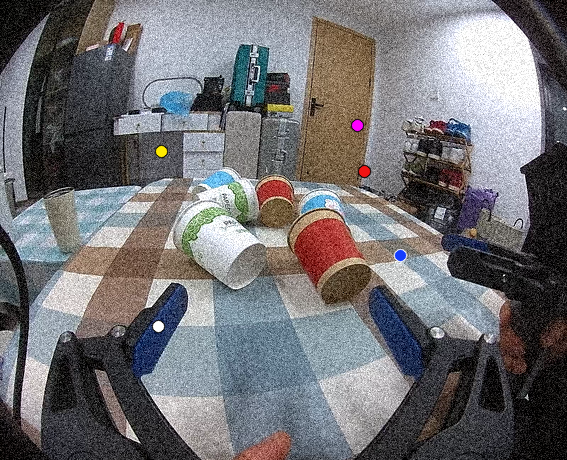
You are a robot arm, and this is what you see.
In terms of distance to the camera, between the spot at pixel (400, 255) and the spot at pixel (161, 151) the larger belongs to the spot at pixel (161, 151).
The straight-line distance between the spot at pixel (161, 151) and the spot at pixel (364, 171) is 10 feet.
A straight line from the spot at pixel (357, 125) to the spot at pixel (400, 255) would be 11 feet long.
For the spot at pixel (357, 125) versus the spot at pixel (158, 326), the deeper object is the spot at pixel (357, 125).
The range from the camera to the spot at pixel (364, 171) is 11 feet.
